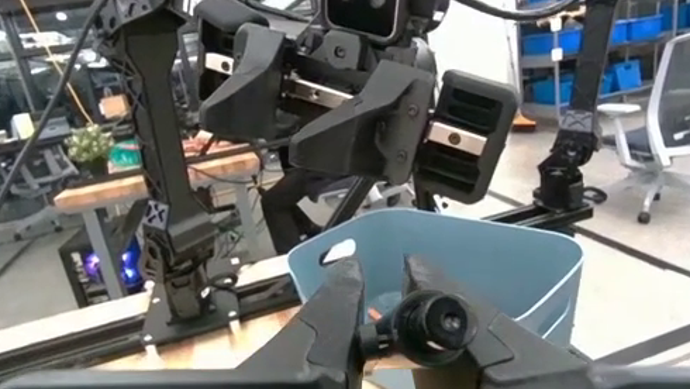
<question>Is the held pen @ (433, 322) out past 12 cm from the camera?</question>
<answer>No.</answer>
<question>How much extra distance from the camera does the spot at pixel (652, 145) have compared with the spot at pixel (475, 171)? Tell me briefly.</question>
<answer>Close to 231.2 cm.</answer>
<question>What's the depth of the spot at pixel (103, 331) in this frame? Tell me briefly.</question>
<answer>Somewhere near 62.0 cm.</answer>
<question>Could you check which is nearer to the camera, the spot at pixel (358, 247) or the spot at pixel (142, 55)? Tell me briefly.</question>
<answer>Going with the spot at pixel (142, 55).</answer>
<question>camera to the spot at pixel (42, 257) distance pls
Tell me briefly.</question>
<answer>About 370.1 cm from the camera.</answer>
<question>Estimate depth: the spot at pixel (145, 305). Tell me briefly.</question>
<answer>About 70.6 cm.</answer>
